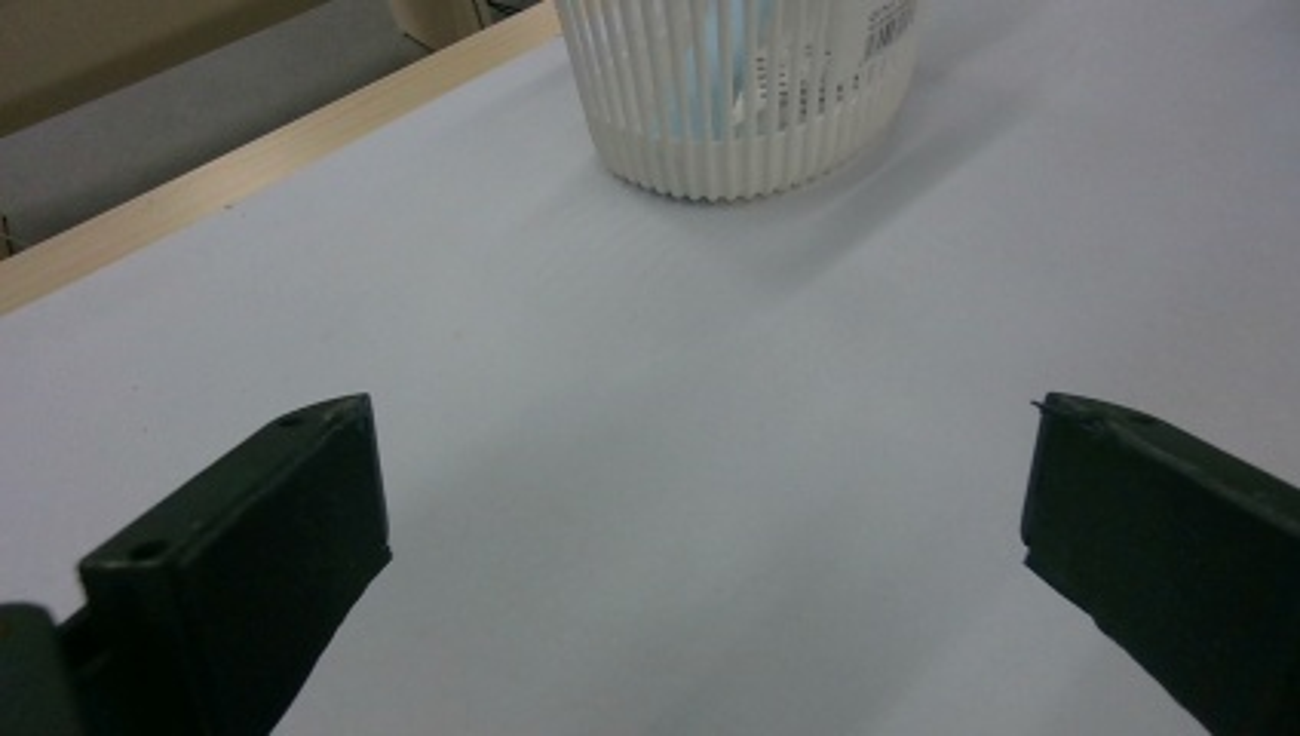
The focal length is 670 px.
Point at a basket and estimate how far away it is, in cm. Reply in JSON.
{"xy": [737, 93], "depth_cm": 23.0}
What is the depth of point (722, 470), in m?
0.20
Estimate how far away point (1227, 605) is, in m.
0.07
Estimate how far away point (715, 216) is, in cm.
26.8
